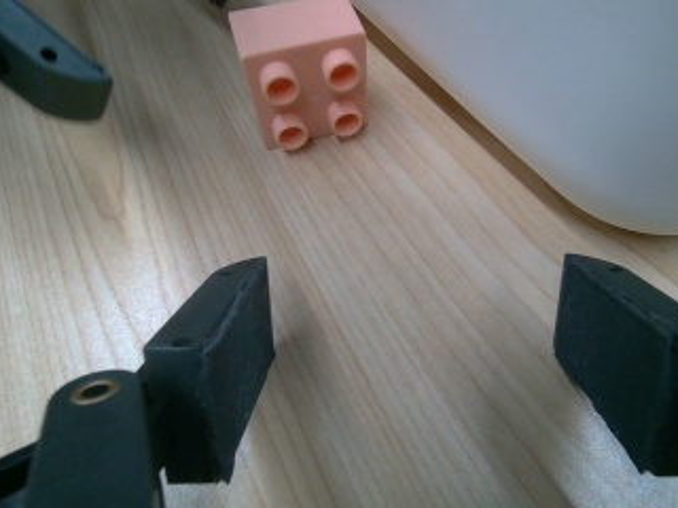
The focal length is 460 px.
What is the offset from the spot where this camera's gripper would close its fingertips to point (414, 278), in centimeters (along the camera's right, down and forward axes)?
(0.1, 0.0, 0.3)

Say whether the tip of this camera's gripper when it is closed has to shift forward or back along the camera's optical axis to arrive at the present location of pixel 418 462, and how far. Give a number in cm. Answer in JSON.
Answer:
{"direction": "back", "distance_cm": 1.9}

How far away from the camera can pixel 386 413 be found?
0.322 feet

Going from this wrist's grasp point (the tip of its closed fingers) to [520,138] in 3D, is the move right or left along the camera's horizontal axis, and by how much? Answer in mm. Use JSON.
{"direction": "right", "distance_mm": 27}

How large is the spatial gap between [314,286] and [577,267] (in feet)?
0.20

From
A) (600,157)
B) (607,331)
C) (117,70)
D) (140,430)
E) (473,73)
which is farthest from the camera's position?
(117,70)

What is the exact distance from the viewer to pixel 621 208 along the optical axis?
100 mm

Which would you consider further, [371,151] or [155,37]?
[155,37]

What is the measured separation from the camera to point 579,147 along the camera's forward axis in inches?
3.85

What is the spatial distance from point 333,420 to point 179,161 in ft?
0.29

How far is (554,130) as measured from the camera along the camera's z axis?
0.10 metres

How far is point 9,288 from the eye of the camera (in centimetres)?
12.1

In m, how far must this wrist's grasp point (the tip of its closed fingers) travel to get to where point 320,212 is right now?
0.03

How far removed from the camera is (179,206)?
0.428ft

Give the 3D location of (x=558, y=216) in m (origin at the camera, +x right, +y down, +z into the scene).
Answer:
(0.059, -0.010, 0.120)

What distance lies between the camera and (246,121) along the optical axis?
146 millimetres

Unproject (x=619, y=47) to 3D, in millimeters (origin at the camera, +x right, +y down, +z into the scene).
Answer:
(51, -38, 79)

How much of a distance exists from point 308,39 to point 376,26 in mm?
63

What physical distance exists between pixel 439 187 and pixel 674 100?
0.06 meters

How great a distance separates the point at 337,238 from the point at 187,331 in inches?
2.56

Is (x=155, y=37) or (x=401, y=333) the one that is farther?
(x=155, y=37)

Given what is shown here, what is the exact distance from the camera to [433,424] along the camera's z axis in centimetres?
9.6

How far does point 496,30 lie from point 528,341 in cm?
7.2

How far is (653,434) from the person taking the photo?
6.2 cm

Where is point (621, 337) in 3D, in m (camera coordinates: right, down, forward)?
(0.044, 0.013, 0.069)

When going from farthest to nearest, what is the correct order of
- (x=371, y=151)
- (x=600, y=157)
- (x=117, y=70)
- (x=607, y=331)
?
(x=117, y=70)
(x=371, y=151)
(x=600, y=157)
(x=607, y=331)

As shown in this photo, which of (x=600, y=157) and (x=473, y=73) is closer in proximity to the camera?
(x=600, y=157)
